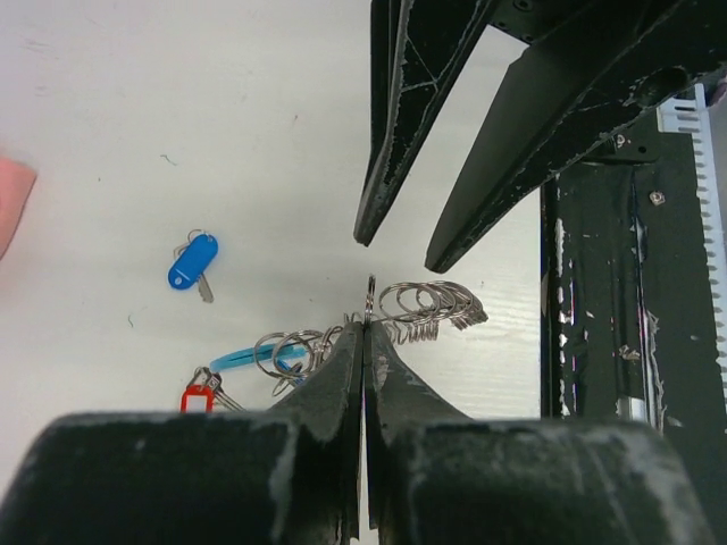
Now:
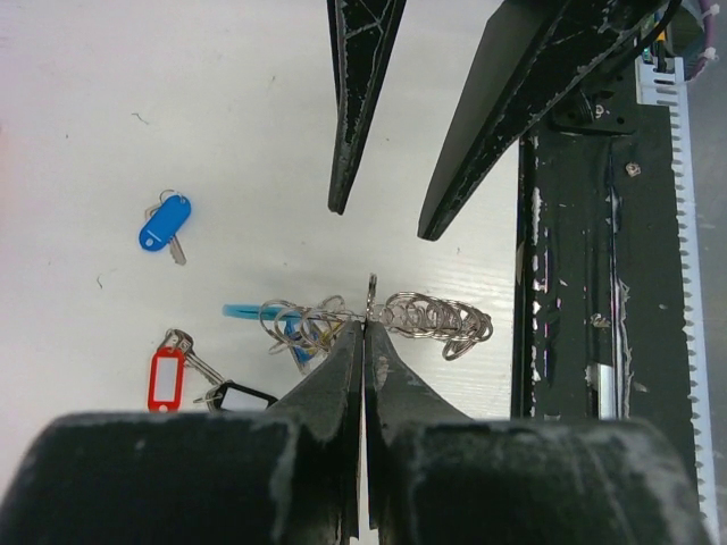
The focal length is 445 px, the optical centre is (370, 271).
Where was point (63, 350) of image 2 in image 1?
[95, 388]
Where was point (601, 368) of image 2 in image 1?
[632, 401]
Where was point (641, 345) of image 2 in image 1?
[673, 378]
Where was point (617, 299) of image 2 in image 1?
[646, 330]
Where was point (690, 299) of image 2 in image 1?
[721, 329]
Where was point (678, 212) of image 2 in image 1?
[706, 240]
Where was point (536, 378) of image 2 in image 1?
[566, 413]
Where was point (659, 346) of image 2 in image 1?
[692, 379]
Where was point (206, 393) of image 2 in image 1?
hidden
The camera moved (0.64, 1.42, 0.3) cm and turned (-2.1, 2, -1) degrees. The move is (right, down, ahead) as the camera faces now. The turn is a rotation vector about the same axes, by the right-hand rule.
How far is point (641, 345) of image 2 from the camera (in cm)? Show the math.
Match in image 1: (673, 378)
Lens distortion: small
Without the rotation = (673, 378) rotated by (2.1, -2, 1) degrees = (647, 364)
Parallax in y = 364 - 345 = 19 px
Pixels from centre = 364 - 271 = 93 px
Depth = (focal length * move down - pixels from centre * move ahead) / parallax = (445 * 1.42 - 93 * 0.3) / 19 = (631.9 - 27.9) / 19 = 604 / 19 = 31.8 cm
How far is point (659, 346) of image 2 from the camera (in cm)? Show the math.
Match in image 1: (692, 379)
Lens distortion: small
Without the rotation = (692, 379) rotated by (2.1, -2, 1) degrees = (665, 365)
Parallax in y = 365 - 346 = 19 px
Pixels from centre = 365 - 271 = 94 px
Depth = (focal length * move down - pixels from centre * move ahead) / parallax = (445 * 1.42 - 94 * 0.3) / 19 = (631.9 - 28.2) / 19 = 603.7 / 19 = 31.8 cm
